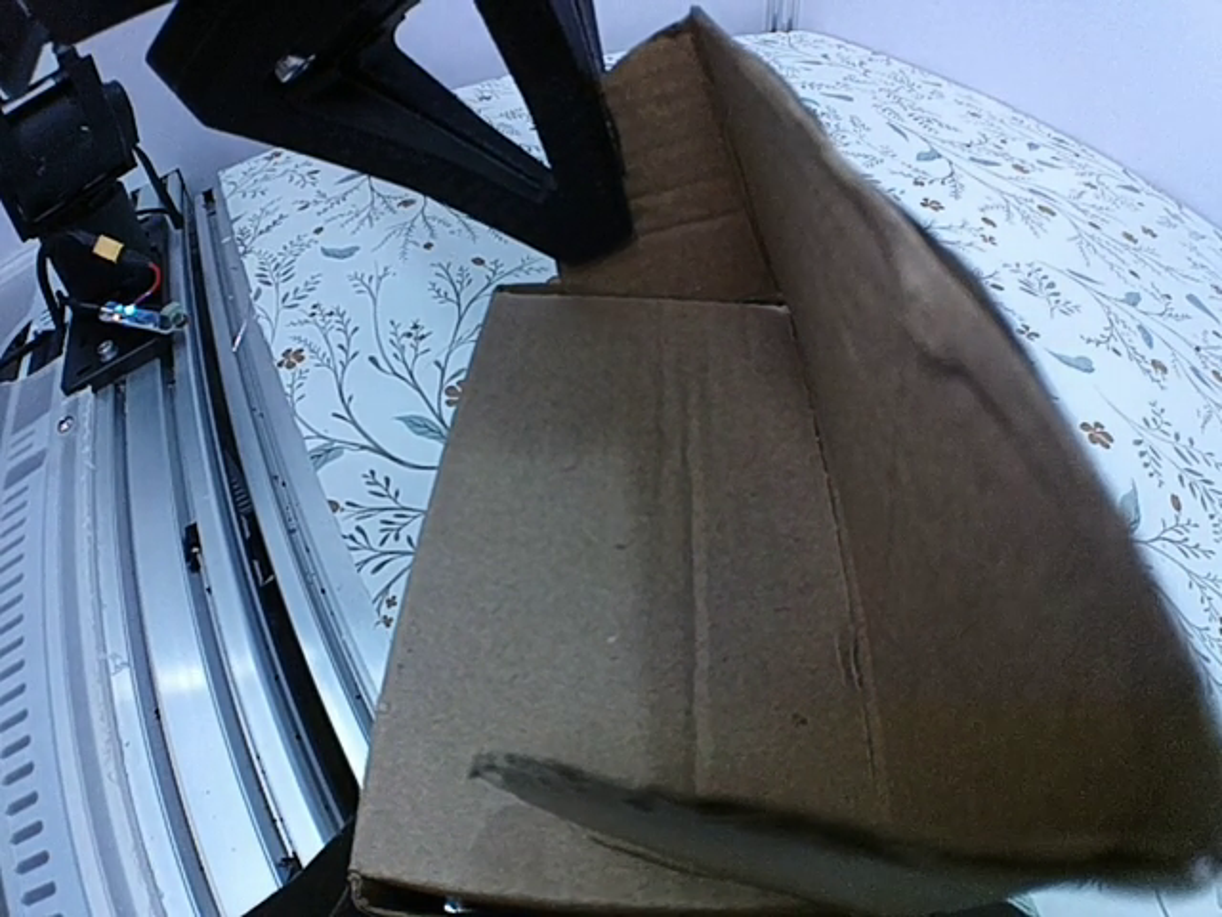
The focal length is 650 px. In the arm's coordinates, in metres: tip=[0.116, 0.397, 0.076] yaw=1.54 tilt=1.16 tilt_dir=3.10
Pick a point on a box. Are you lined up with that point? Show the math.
Box: at (650, 575)
Where the gripper would land if it went straight down: (621, 790)
Gap right in the image ~ 0.003 m
Gap up in the image ~ 0.021 m
Image right, in the arm's axes = (cos(yaw), sin(yaw)) = (cos(1.54), sin(1.54)) = (0.031, 1.000)
Image up, in the arm's axes = (-sin(yaw), cos(yaw)) = (-1.000, 0.031)
Move = gap right * image right + gap up * image up = 0.003 * (0.031, 1.000) + 0.021 * (-1.000, 0.031) = (-0.021, 0.004) m
Goal = tip + move = (0.116, 0.397) + (-0.021, 0.004) = (0.095, 0.401) m
Distance to move = sqrt((-0.021)**2 + 0.004**2) = 0.021 m
Lined up (within 0.02 m)? 0.021 >= 0.02, so no
